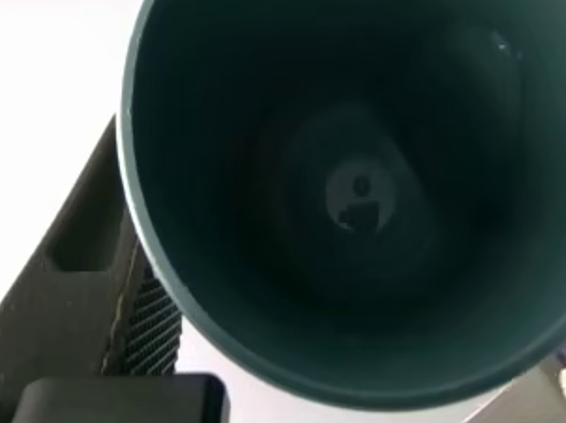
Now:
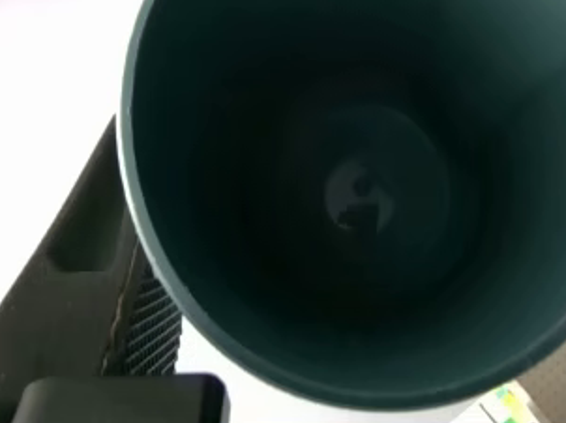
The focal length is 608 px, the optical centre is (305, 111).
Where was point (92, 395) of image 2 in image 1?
on the gripper
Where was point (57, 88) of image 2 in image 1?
out of view
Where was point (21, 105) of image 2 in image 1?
out of view
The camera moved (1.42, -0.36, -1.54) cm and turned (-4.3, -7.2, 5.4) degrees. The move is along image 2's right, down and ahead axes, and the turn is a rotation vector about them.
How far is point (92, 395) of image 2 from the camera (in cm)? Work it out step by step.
Same point in image 1: it moves with the camera, so can't triangulate
Depth ≈ 6.5 cm
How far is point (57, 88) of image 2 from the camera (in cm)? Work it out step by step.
Same point in image 1: out of view, so can't triangulate
Depth ≈ 41.1 cm
